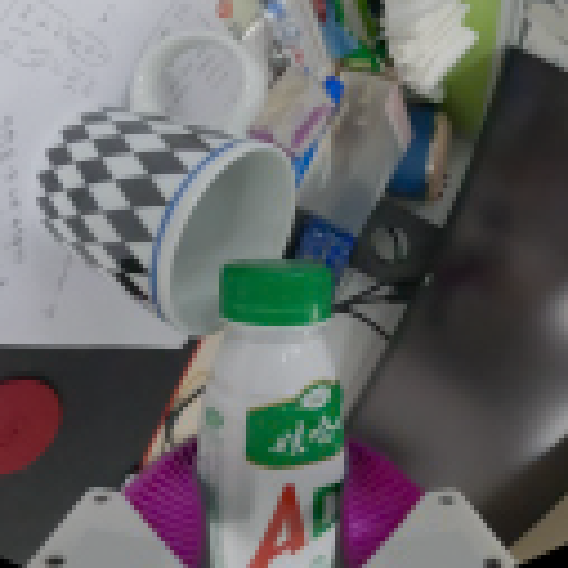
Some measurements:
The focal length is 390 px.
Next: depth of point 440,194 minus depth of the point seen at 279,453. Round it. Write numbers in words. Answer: Forty-one centimetres.
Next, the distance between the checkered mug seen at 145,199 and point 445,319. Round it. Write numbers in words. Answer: Thirty-seven centimetres.
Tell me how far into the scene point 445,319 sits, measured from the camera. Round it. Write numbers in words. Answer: Forty-one centimetres.
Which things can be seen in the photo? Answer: A bottle, a cup lying on its side, papers, a dark screen-like panel, a red disc and assorted clutter are in view.
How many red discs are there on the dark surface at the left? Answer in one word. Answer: One
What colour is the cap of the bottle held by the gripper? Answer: The cap is green.
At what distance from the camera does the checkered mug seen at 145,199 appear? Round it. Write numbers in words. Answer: Eleven centimetres.
